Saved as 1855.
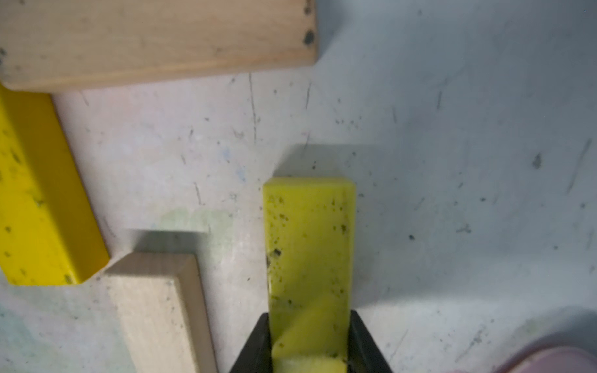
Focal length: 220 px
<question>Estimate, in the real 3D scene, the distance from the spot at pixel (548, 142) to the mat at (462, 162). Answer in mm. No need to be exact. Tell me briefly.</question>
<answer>roughly 29 millimeters</answer>
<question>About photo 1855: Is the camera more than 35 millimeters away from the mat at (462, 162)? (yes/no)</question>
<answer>yes</answer>
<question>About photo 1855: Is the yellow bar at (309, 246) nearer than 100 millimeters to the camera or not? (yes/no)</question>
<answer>yes</answer>
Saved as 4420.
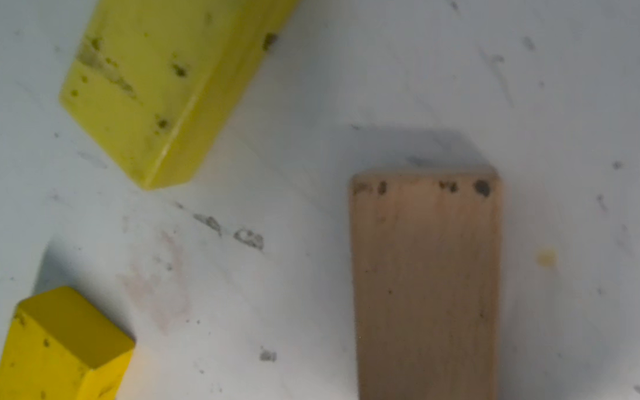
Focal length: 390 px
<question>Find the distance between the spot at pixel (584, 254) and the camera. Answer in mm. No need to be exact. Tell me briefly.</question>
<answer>Maybe 72 millimeters.</answer>
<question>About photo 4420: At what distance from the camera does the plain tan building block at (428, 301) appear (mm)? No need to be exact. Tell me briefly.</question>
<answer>73 millimeters from the camera.</answer>
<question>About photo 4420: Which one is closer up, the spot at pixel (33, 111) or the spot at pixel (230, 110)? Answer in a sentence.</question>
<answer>The spot at pixel (230, 110) is the nearer one.</answer>
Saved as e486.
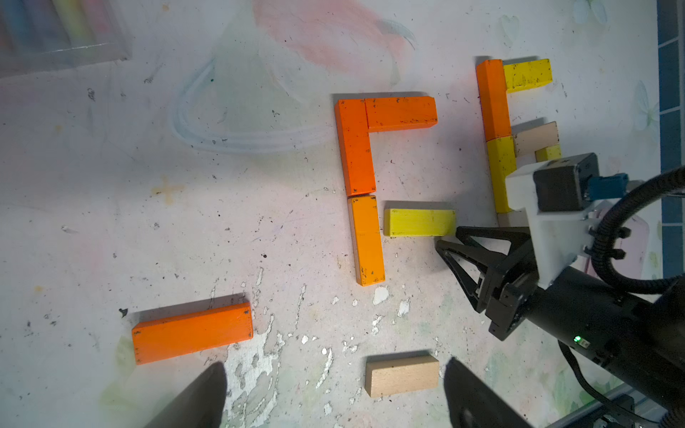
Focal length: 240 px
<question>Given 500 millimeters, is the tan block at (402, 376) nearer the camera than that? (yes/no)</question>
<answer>yes</answer>
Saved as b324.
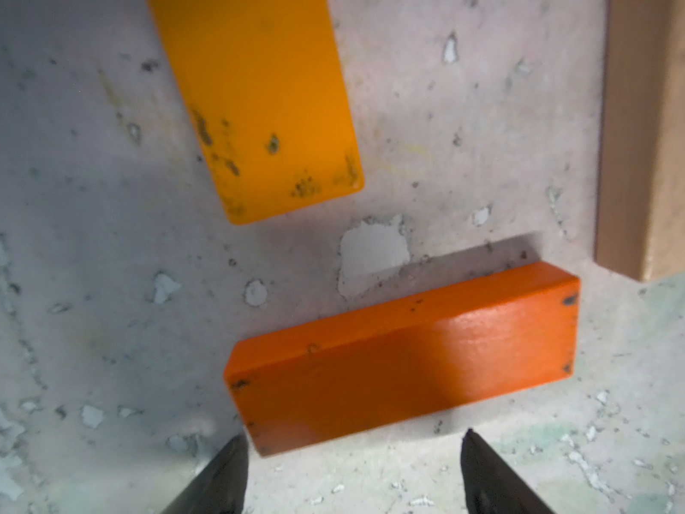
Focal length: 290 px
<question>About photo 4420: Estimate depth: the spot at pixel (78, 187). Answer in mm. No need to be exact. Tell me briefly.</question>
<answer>Approximately 136 millimeters.</answer>
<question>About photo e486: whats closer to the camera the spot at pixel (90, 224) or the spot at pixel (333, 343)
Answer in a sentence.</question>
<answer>It looks like the spot at pixel (90, 224) is nearer.</answer>
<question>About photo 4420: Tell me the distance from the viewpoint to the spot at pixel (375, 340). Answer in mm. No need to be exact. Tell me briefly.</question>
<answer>About 79 millimeters from the camera.</answer>
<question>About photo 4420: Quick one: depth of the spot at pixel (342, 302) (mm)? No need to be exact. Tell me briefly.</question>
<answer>About 103 millimeters.</answer>
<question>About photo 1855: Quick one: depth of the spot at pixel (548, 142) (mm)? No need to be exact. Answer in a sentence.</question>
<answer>It's 75 millimeters away.</answer>
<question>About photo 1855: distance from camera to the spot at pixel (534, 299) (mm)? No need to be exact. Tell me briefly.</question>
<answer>Looks like 93 millimeters.</answer>
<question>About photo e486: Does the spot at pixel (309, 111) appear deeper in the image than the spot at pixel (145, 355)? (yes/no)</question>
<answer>yes</answer>
